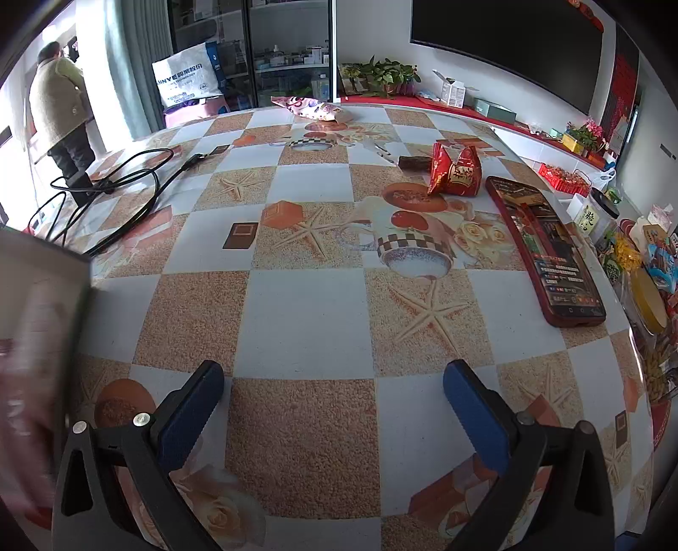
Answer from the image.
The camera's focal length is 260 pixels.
Query: Not the pixel distance, the real one: how far is the spot at pixel [114, 272] from the red snack packets near [455, 172] in cm?
Result: 28.2 cm
Query: Not the pixel distance, the real one: how far is the patterned snack bag near [307, 107] from the worktop near [305, 305] in cm?
Result: 30.8 cm
Query: Not the pixel distance, the real one: how far is the spot at pixel [500, 316] from the red-cased phone near [547, 249] in cm?
Result: 8.8 cm
Query: Not the pixel distance, the real one: how far is the spot at pixel [382, 118] from the spot at pixel [257, 345] in cm?
Result: 34.2 cm
Query: Not the pixel distance, the real one: how far is the spot at pixel [190, 199] from the spot at pixel [273, 301] in cm?
Result: 14.2 cm
